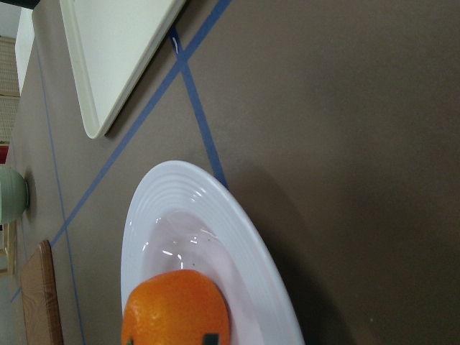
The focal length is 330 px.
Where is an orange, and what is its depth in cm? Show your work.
Location: (176, 307)
Edge pixels: (125, 307), (226, 307)
Span in the image = 226 - 125 = 101 px
True span ≈ 6.0 cm
Depth = focal length · true span / span in the image = 330 · 6.0 / 101 = 19.6 cm
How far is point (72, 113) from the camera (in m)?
0.486
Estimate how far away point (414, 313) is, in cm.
13.6
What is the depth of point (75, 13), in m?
0.451
